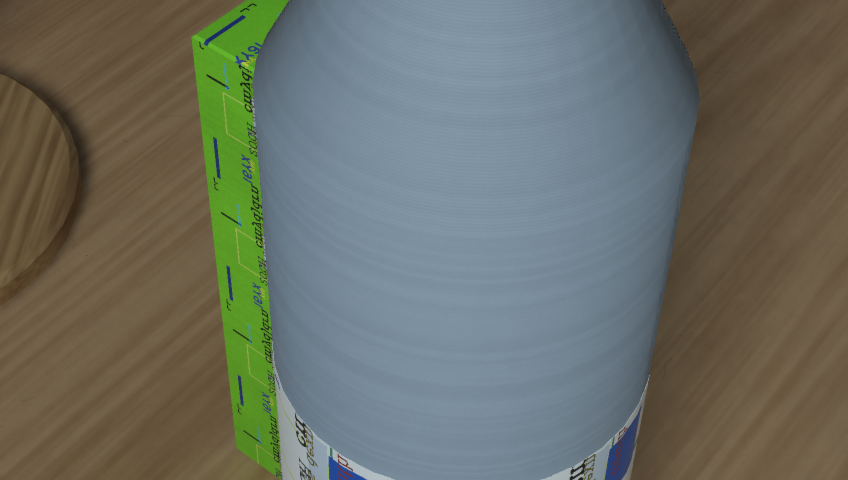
From the viewpoint of this photo, the spot at column 653, row 194 is thirty centimetres away.
The distance from the camera to the spot at column 192, row 229 exceeds that to the spot at column 468, row 242 by thirty-two centimetres.
Between the spot at column 62, row 119 and the spot at column 395, row 424, the one that comes first in depth is the spot at column 395, row 424.
